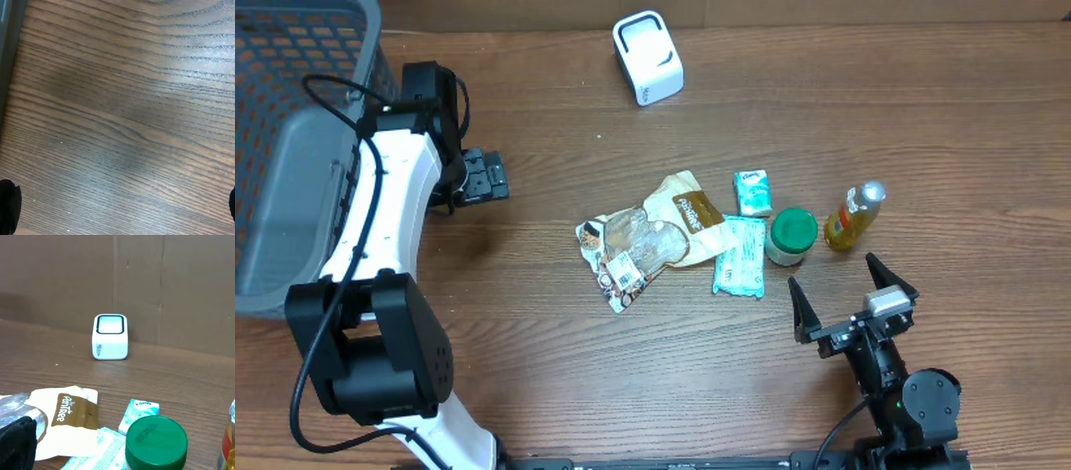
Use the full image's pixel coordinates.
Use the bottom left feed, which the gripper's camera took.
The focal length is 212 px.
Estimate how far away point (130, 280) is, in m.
0.604
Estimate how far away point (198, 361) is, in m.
0.565
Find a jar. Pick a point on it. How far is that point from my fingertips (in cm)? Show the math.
Where the fingertips would meet: at (147, 429), depth ≈ 9.5 cm
Jar: at (156, 443), depth ≈ 21.4 cm
Ahead = object depth − fingertip depth = 21.4 − 9.5 = 11.9 cm
Right of the fingertips ≈ 1.0 cm
Down from the fingertips ≈ 5.8 cm
Distance = √(ahead² + right² + down²) = √(11.9² + 1.0² + 5.8²) = 13.3 cm
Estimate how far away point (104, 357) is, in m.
0.539
